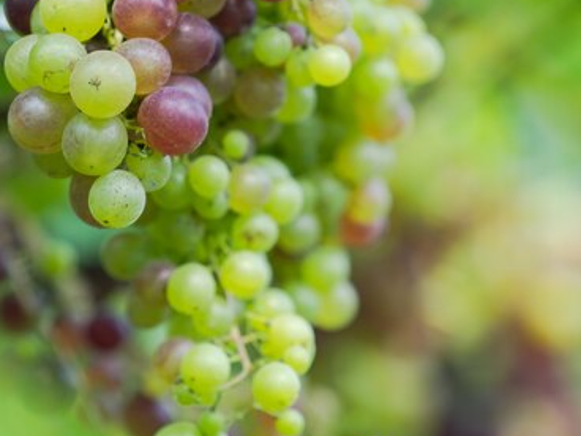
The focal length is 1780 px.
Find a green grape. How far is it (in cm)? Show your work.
Pixel: (103, 84)
Endpoints: (87, 114), (119, 54)
Apparent size = √((119 - 87)² + (114 - 54)²) = 68 px
Real size ≈ 1.6 cm
Distance from the camera = focal length · real size / apparent size = 1780 · 1.6 / 68 = 41.9 cm
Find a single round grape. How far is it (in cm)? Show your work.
Pixel: (40, 120)
Endpoints: (18, 144), (62, 95)
Apparent size = √((62 - 18)² + (144 - 95)²) = 66 px
Real size ≈ 1.6 cm
Distance from the camera = focal length · real size / apparent size = 1780 · 1.6 / 66 = 43.2 cm
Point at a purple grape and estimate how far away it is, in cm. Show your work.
Pixel: (172, 122)
Endpoints: (144, 100), (201, 144)
Apparent size = √((201 - 144)² + (144 - 100)²) = 72 px
Real size ≈ 1.7 cm
Distance from the camera = focal length · real size / apparent size = 1780 · 1.7 / 72 = 42.0 cm
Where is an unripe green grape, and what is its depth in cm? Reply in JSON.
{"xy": [73, 7], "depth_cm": 42.6}
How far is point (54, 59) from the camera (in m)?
0.421
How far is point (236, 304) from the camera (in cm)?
48.8
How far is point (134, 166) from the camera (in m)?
0.435
